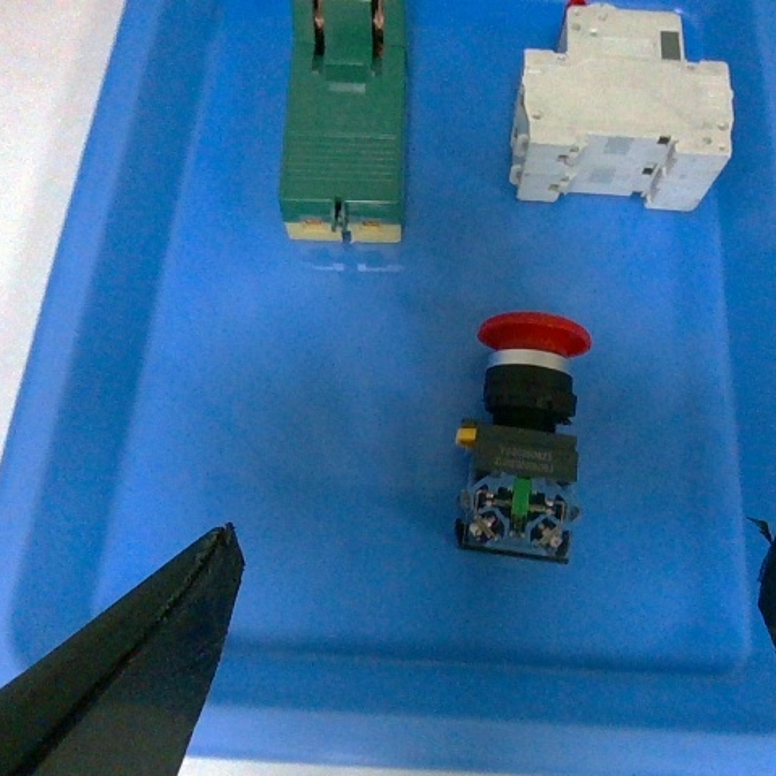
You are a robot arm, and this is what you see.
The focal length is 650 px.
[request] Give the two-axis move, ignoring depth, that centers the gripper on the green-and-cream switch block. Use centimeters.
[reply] Left by 4.1 centimeters, up by 3.5 centimeters
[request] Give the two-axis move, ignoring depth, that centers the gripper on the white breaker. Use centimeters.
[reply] Right by 5.7 centimeters, up by 3.8 centimeters
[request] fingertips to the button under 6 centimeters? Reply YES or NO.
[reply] NO
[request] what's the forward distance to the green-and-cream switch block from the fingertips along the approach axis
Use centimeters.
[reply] 16.8 centimeters
